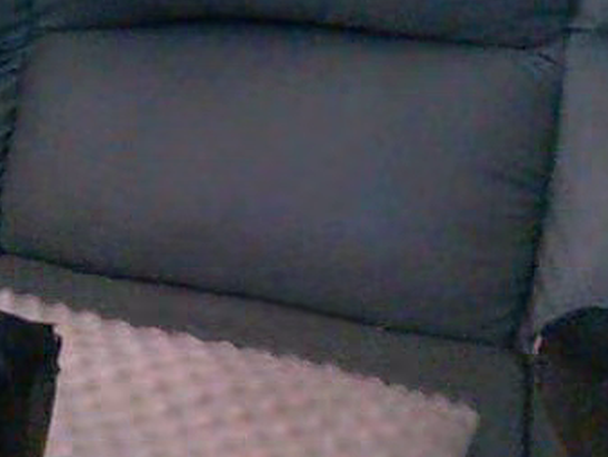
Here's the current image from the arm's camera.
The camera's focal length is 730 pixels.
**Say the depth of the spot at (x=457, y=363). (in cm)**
61.1 centimetres

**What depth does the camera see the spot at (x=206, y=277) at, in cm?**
67.7 centimetres

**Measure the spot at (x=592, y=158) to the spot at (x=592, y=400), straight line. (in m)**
0.575 metres

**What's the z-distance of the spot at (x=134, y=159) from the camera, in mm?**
699 millimetres

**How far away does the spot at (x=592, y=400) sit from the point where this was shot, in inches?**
3.5 inches

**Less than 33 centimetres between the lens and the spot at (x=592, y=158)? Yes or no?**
No

